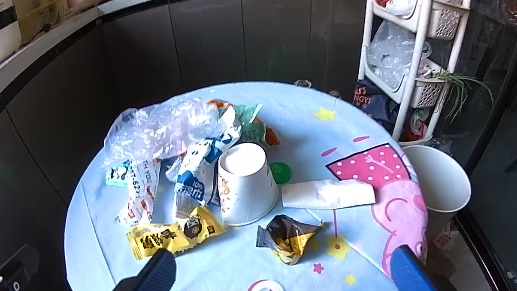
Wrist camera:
Input: Locate an overturned paper cup and estimate the distance from the camera (centimetres). Not visible? Then just say "NOT_FOUND".
Output: <246, 184>, 28 cm
Input: Where in the image do you see the white bin, and how far from the camera (in centimetres)? Not visible? Then just say "NOT_FOUND".
Output: <439, 176>, 57 cm
Input: Is there a dark crumpled wrapper in this image? True or false?
Output: true
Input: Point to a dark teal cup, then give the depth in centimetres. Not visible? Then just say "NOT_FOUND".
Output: NOT_FOUND
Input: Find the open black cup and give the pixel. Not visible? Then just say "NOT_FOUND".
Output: NOT_FOUND
